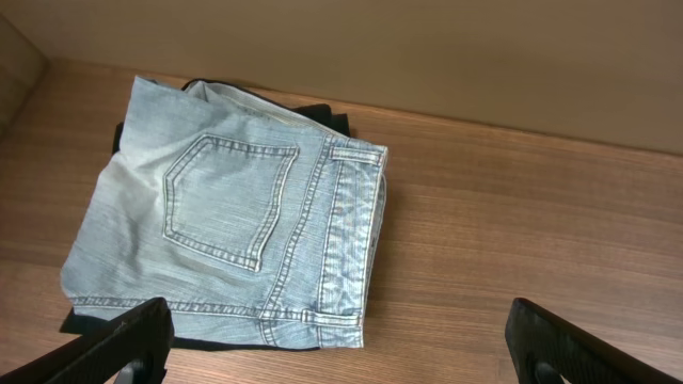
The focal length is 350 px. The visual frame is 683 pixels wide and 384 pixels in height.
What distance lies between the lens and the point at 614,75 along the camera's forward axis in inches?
13.48

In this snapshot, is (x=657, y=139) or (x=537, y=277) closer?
(x=537, y=277)

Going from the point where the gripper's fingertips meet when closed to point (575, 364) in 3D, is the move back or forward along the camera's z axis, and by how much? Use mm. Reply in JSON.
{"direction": "back", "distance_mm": 27}

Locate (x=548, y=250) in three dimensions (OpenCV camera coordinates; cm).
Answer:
(24.0, 6.6, 40.0)

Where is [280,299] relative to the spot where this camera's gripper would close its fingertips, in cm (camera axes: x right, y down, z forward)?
(-5.4, 6.1, 21.5)

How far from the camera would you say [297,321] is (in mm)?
305

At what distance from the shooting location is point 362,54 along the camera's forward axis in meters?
0.38

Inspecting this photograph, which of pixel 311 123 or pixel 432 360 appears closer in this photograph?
pixel 432 360

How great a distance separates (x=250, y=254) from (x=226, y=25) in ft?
0.82

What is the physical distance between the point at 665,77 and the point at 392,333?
1.214 feet

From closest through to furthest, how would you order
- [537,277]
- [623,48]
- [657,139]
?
[623,48]
[537,277]
[657,139]

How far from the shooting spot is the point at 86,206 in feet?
1.35

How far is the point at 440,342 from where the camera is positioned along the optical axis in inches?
14.22

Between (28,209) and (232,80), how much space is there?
0.953 ft

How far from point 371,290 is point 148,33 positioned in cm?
40.1

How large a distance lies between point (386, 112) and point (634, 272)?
347 mm

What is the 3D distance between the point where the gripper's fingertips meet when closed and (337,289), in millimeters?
210

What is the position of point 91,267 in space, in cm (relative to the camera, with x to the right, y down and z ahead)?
(-22.5, 6.7, 30.7)

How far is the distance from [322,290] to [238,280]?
80 millimetres

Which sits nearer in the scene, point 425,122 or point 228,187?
point 228,187

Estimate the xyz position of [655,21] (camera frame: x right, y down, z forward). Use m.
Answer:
(0.257, -0.140, 0.281)

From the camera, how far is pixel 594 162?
0.44m

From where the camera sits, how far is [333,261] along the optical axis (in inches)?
11.98

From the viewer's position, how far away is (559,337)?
0.239ft

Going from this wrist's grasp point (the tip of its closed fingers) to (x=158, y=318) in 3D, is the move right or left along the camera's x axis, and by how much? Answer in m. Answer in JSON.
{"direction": "left", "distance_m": 0.046}

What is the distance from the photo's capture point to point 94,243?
31.8 centimetres

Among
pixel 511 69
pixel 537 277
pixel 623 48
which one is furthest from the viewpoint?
pixel 537 277
